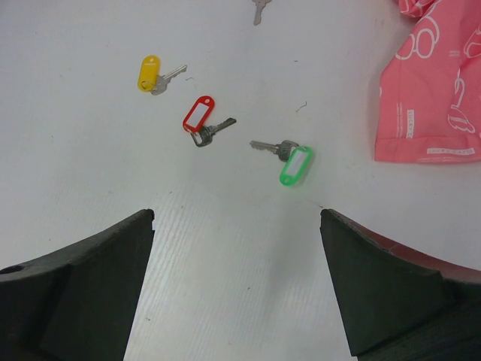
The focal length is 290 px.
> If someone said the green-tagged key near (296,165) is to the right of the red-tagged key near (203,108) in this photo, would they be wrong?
No.
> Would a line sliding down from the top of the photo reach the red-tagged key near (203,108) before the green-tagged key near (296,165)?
Yes.
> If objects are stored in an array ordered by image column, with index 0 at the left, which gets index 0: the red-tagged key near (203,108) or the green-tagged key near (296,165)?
The red-tagged key.
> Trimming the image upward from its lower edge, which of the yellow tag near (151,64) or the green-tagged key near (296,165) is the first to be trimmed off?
The green-tagged key.
